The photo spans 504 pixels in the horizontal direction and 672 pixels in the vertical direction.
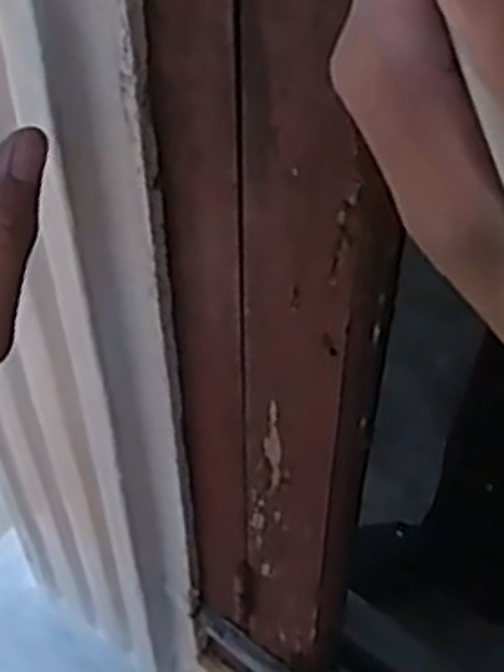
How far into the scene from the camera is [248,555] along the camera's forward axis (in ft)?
2.42

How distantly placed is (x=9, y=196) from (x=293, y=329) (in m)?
0.23

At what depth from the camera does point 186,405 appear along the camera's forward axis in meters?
0.62

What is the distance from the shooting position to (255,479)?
0.64 m

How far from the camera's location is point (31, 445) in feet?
2.52

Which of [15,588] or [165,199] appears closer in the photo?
[165,199]

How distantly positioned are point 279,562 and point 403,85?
579mm

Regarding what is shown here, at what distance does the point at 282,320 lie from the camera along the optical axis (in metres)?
0.49

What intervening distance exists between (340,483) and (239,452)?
0.07m

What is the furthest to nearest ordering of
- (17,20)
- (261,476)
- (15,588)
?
(15,588)
(261,476)
(17,20)

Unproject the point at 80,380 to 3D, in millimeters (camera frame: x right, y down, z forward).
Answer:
(-100, 25, 591)

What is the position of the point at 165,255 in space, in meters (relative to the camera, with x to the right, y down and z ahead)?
(-0.044, -0.041, 0.504)

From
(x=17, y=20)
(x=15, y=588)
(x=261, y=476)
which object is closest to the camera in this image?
(x=17, y=20)

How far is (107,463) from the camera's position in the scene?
2.203 feet

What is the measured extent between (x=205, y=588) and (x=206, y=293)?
1.307ft

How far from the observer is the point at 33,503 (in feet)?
2.92

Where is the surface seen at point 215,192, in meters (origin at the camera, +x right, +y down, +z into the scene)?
(-0.016, -0.065, 0.451)

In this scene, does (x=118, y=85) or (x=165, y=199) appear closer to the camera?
(x=118, y=85)

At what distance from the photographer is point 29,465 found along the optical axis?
2.685ft

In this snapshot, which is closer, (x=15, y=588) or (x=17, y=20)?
(x=17, y=20)

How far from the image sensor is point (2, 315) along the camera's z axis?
0.28 metres

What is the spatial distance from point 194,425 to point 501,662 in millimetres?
1004

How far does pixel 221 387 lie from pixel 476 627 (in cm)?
106.2
